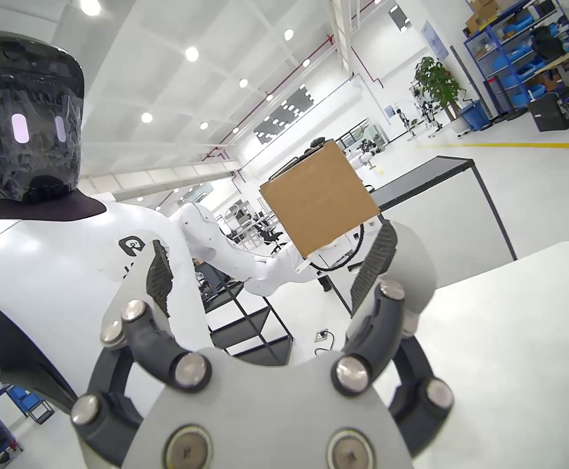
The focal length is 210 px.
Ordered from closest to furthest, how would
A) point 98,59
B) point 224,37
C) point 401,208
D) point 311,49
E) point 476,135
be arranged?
point 401,208 < point 98,59 < point 476,135 < point 224,37 < point 311,49

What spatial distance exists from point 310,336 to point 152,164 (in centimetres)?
580.5

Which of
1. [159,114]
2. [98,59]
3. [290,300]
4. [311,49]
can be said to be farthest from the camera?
[311,49]

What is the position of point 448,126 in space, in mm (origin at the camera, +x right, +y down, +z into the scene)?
(3958, -2311, 4529)

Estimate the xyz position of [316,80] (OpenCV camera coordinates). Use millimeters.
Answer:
(1343, -4682, 6540)

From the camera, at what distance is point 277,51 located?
559.6 cm

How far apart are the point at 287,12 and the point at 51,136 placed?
6.66 metres

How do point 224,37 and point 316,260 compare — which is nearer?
point 316,260

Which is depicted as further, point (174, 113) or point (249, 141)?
point (249, 141)

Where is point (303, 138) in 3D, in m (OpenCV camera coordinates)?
(0.950, -2.922, 6.893)

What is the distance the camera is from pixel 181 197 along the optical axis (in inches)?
271.05

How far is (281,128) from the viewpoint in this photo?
7202 millimetres

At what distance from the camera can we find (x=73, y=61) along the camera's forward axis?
285 mm

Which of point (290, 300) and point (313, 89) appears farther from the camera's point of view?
point (313, 89)

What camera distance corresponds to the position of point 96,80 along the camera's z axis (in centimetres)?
335.2

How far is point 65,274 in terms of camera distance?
23.4cm

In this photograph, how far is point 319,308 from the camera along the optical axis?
2.25 metres

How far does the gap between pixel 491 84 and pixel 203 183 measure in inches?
275.53

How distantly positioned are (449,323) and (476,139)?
15.271ft

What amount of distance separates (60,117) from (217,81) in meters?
6.07

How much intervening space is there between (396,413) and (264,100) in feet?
26.50

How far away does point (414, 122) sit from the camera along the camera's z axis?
5398 mm

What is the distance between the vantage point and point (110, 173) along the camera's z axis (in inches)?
190.68
